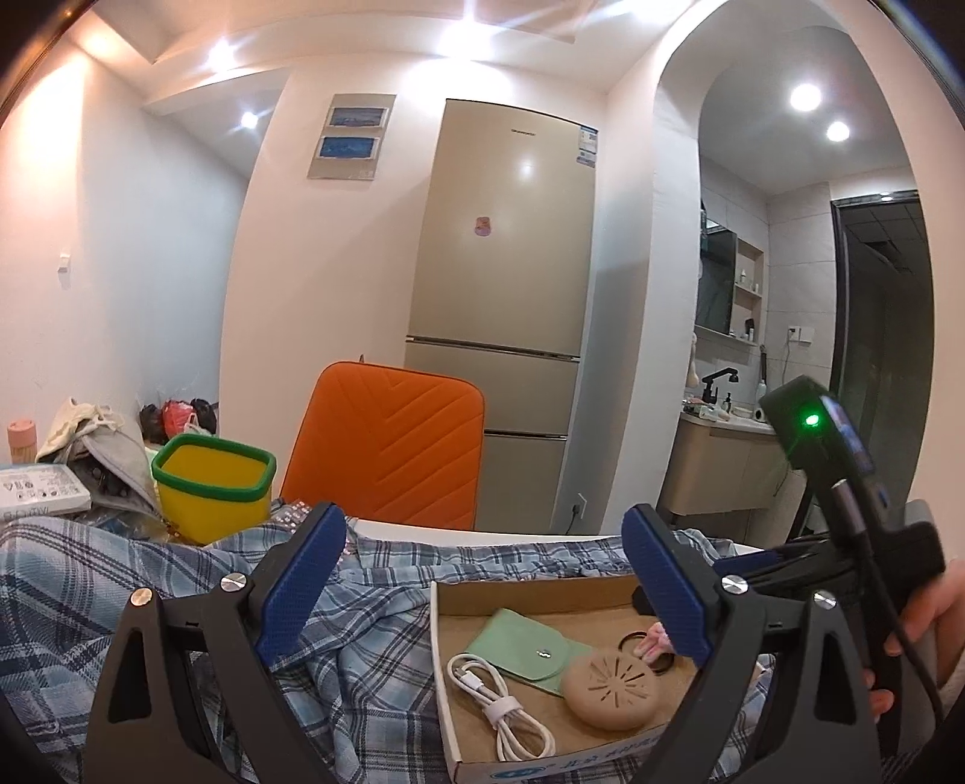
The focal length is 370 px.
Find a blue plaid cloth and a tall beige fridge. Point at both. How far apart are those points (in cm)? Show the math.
Blue plaid cloth: pixel (356, 681), depth ~ 19.2 cm
Tall beige fridge: pixel (504, 246), depth ~ 101.3 cm
Offset across the image ~ 66.6 cm
Depth offset = 101.3 - 19.2 = 82.1 cm
Straight-line distance = sqrt(offset across the image**2 + depth offset**2) = sqrt(66.6**2 + 82.1**2) = 105.7 cm
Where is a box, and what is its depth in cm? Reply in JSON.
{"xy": [591, 611], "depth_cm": 32.3}
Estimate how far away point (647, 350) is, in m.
1.209
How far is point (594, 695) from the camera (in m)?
0.192
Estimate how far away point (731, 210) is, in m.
1.607
